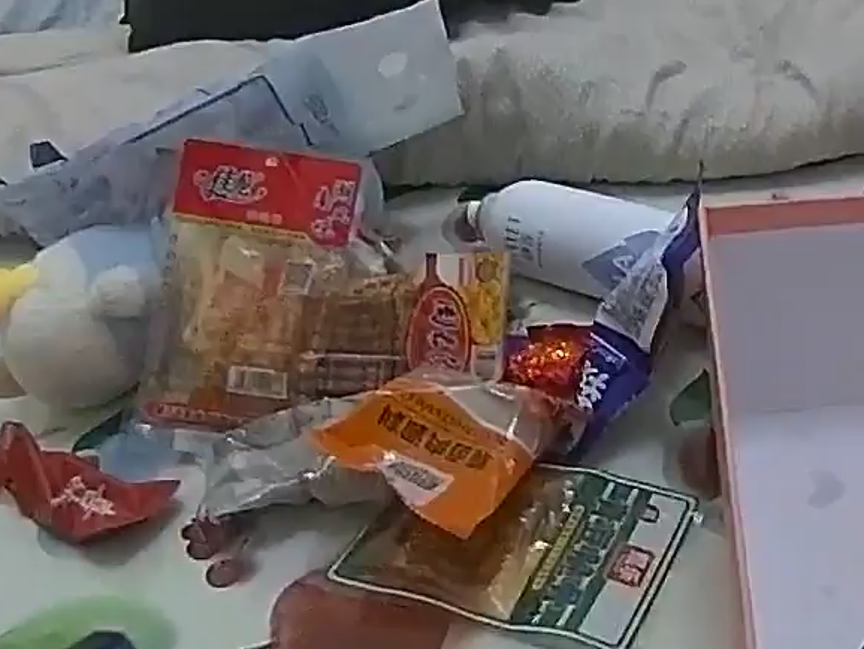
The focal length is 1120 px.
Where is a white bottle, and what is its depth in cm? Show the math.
Location: (570, 237)
Edges: (543, 282), (571, 187)
Span in pixels = sqrt((571 - 543)^2 + (282 - 187)^2) = 99 px
Actual span: about 5.7 cm
Distance = focal length * actual span / span in pixels = 1120 * 5.7 / 99 = 64.5 cm
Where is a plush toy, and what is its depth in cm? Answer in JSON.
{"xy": [72, 311], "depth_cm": 58.2}
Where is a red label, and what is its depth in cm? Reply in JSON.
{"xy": [304, 196], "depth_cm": 59.5}
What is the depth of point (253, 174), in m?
0.594
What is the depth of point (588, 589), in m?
0.460
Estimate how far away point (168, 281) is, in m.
0.598
